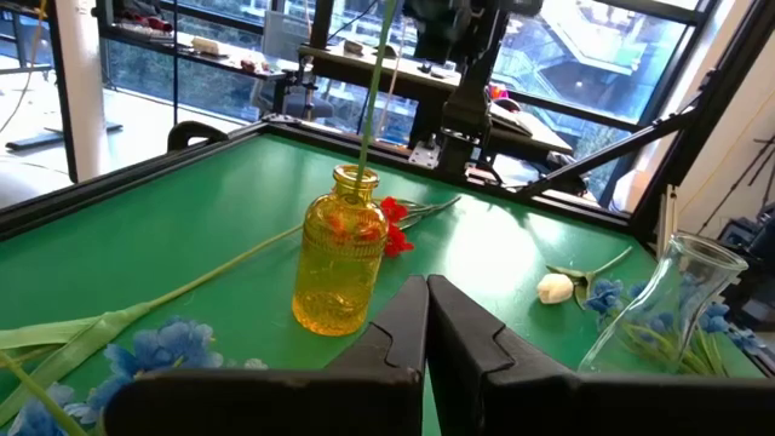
[request] Relative to the gripper, how far over to the left or right is the yellow vase?
[reply] Left by 4.7 cm
[request] How far ahead along the tool axis is the yellow vase from the TCP?
[reply] 17.4 cm
